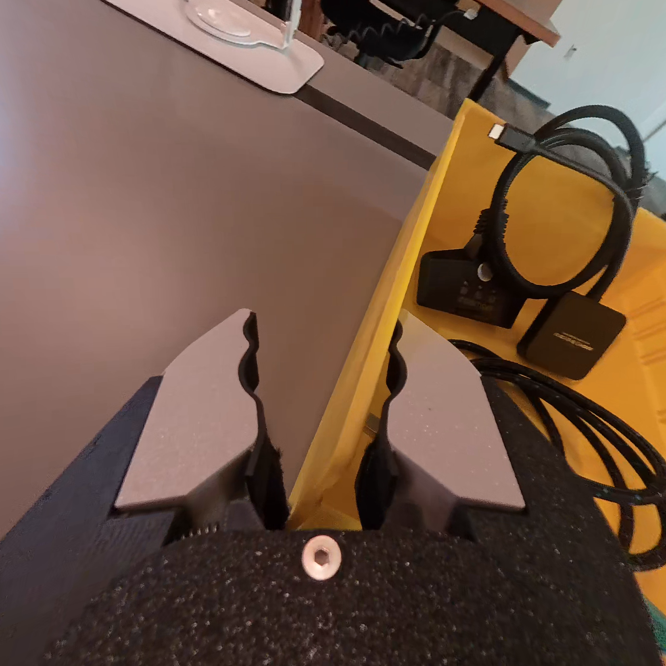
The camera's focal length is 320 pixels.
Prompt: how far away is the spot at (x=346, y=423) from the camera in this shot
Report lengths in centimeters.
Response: 8.9 cm

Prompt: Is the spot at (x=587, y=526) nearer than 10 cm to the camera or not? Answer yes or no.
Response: Yes

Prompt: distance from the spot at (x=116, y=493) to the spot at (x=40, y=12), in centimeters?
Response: 43.6 cm

